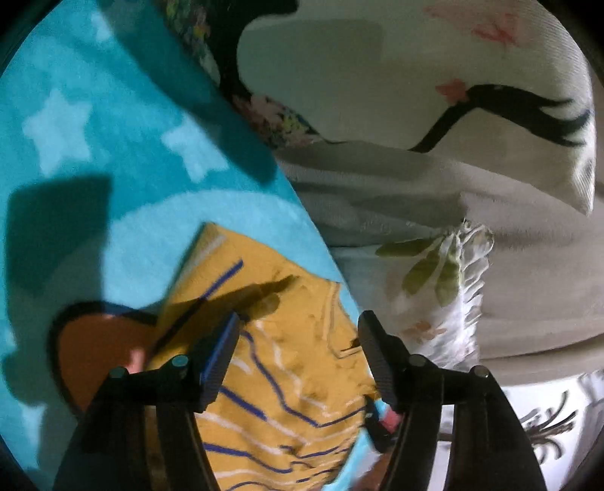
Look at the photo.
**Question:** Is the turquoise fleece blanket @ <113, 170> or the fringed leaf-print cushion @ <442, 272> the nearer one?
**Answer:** the turquoise fleece blanket

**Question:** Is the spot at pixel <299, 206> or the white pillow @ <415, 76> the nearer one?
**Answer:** the white pillow @ <415, 76>

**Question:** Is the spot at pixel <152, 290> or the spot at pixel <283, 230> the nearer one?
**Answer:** the spot at pixel <152, 290>

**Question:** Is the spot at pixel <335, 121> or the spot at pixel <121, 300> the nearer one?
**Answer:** the spot at pixel <121, 300>

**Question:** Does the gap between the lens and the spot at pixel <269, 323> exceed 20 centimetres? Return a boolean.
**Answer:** false

